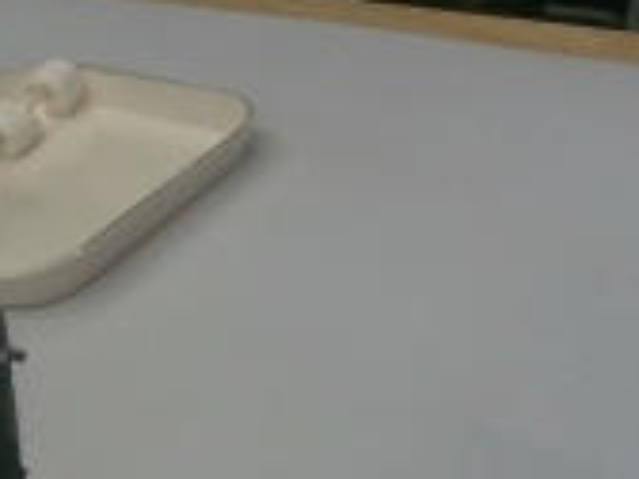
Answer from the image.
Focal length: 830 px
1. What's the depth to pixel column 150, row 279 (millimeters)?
Approximately 289 millimeters.
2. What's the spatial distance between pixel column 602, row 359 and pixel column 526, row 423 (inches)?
It comes to 1.4 inches.
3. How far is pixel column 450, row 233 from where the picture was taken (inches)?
Depth: 11.8 inches.
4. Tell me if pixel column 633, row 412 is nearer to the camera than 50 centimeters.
Yes
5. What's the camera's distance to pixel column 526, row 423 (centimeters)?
About 22.0 centimeters.
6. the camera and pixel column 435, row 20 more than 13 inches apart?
Yes
